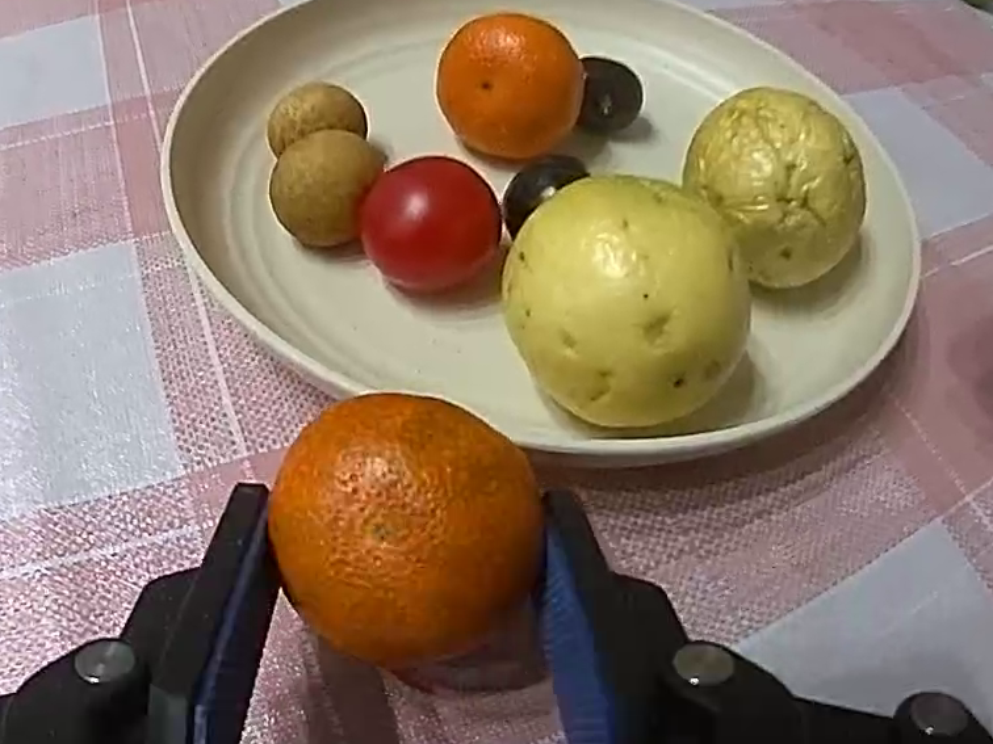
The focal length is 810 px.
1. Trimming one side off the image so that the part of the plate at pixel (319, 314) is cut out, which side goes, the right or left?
left
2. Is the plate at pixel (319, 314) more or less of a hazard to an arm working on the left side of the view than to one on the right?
more
